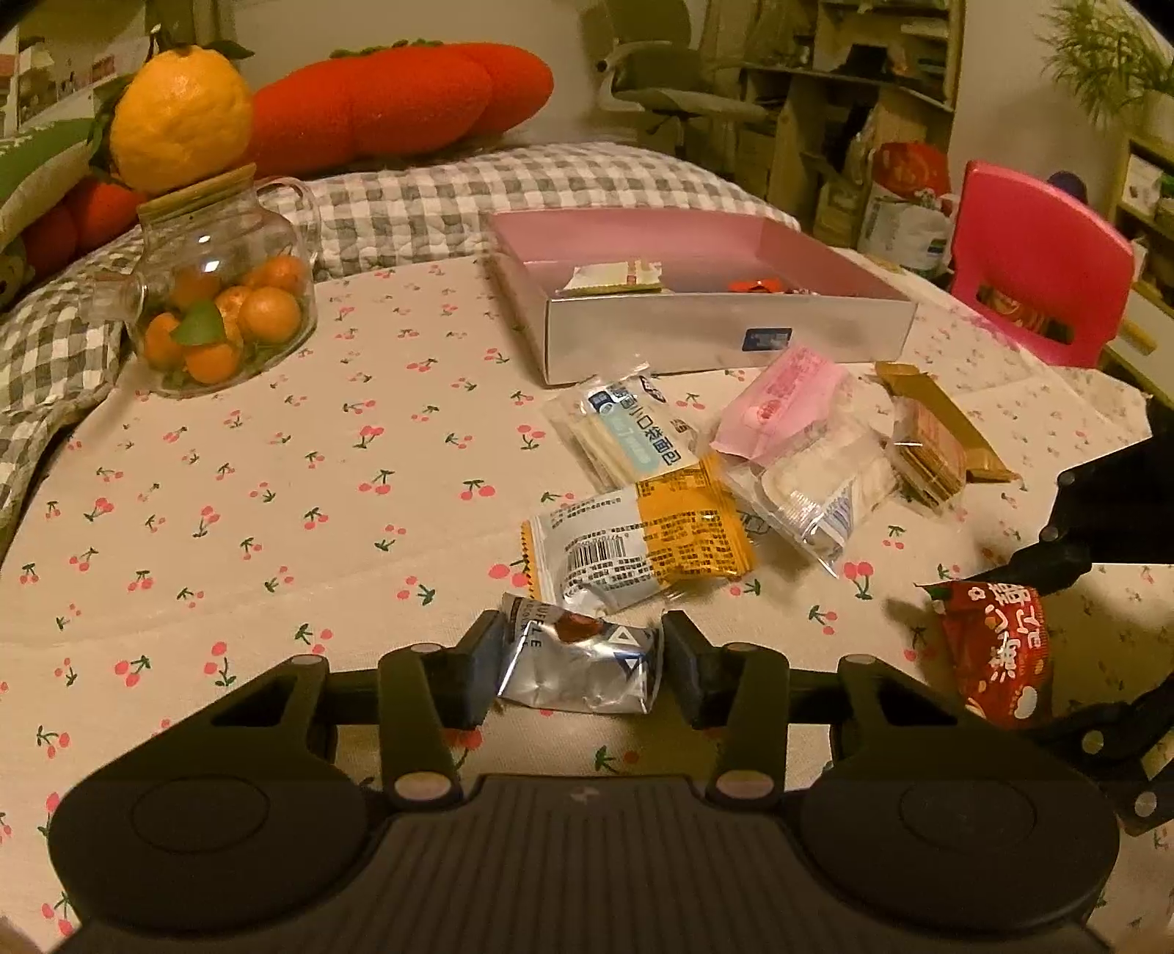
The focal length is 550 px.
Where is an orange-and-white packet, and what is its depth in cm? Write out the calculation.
Location: (609, 551)
Endpoints: (530, 584), (737, 510)
Size in pixels = sqrt((737 - 530)**2 + (584 - 510)**2) = 220 px
Real size ~ 7.3 cm
Depth = focal length * real size / size in pixels = 550 * 7.3 / 220 = 18.2 cm
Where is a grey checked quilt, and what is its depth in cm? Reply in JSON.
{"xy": [434, 227], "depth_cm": 40.6}
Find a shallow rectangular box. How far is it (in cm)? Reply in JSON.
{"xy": [706, 326], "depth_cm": 26.9}
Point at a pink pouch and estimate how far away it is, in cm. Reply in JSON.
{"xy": [784, 409], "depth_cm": 22.1}
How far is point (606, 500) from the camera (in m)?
0.187
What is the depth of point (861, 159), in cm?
147.8
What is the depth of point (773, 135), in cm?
189.7
